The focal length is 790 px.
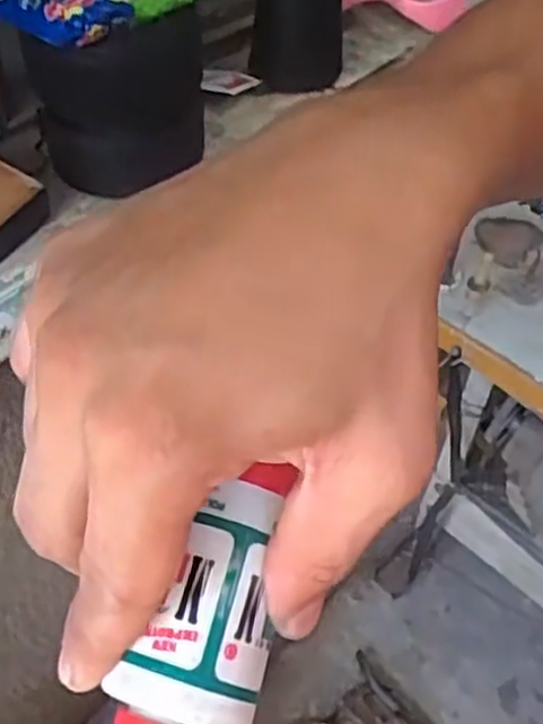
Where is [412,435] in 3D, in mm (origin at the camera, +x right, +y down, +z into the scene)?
(31, 16, 175)

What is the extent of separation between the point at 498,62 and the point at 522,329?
2.365 feet

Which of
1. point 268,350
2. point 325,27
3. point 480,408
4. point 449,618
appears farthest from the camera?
point 449,618

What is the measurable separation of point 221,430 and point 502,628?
1.448 m

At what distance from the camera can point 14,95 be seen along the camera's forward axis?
2.024 feet

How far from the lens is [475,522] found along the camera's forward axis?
1208mm

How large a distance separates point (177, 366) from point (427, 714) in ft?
4.443

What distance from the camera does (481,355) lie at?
0.880 metres

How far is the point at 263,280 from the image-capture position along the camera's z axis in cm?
16.1

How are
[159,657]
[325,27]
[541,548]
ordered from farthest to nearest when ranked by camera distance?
1. [541,548]
2. [325,27]
3. [159,657]

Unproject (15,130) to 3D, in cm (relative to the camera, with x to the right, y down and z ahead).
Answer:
(-21.1, -19.0, 63.2)

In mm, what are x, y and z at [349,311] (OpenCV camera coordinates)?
(16, -11, 163)

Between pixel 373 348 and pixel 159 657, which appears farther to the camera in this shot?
pixel 159 657

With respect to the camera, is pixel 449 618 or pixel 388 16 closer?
pixel 388 16

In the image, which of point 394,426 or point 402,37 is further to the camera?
point 402,37

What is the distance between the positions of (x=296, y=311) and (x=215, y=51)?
0.636 m

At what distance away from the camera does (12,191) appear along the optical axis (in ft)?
1.799

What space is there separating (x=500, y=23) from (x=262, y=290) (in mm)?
151

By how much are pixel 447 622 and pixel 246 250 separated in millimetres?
1413

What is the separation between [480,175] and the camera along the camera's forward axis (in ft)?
0.615

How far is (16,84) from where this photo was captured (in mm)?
610

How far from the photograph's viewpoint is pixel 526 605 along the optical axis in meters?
1.301

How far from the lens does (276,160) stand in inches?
7.01
